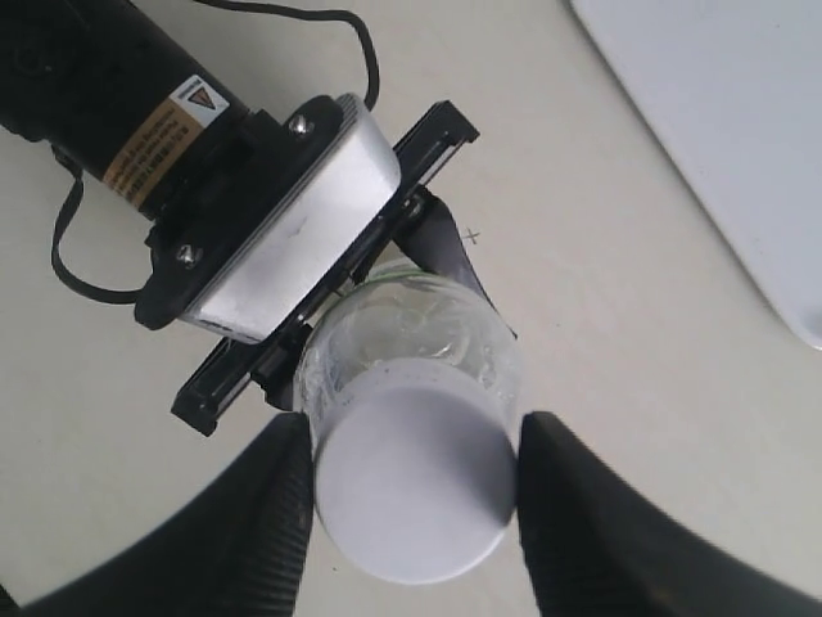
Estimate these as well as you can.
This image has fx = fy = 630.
From the camera's point of view, which is nearer: the label located at (181, 118) or the white bottle cap located at (415, 530)?
=> white bottle cap
Whats the length of the label located at (181, 118)
[centimeters] Round it. Digits only.
=> 5
